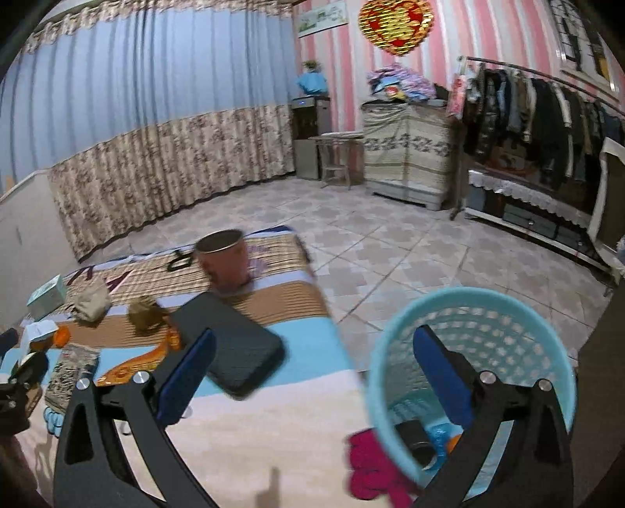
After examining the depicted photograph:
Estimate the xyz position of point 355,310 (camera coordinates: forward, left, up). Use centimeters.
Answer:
(94.5, -17.1, -21.7)

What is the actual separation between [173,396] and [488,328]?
353 mm

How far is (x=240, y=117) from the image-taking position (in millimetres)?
2271

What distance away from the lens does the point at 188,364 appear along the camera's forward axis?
0.078 metres

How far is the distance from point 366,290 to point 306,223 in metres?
0.810

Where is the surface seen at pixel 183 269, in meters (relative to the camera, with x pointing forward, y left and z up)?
(0.385, 0.231, -0.022)

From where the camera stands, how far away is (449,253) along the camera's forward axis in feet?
4.095

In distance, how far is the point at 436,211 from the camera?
70.17 inches

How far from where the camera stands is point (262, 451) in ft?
0.471

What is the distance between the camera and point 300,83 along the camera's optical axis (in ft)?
7.476

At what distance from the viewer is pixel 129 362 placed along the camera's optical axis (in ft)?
0.669

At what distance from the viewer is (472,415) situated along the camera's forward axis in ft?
0.166

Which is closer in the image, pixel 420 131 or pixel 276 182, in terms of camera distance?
pixel 420 131

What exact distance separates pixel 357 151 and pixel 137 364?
2546 mm

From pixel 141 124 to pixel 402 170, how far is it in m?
2.387

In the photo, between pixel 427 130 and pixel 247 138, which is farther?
pixel 247 138

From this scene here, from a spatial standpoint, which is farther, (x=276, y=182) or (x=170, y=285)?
(x=276, y=182)
